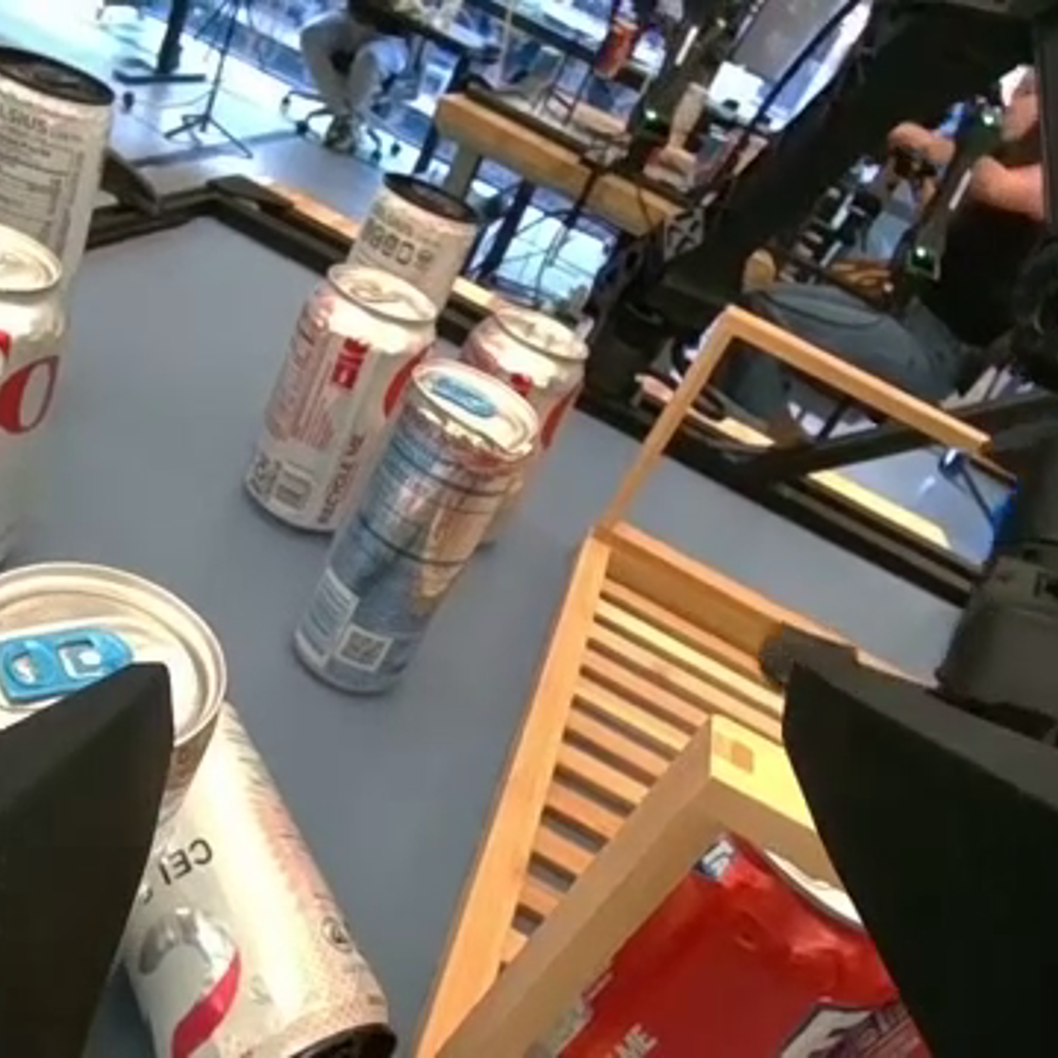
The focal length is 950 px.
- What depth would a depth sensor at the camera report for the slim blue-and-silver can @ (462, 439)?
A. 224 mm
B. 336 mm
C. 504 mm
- B
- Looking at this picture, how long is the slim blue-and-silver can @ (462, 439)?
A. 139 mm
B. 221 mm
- A
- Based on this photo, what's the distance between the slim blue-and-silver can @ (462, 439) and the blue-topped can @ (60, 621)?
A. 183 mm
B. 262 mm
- A
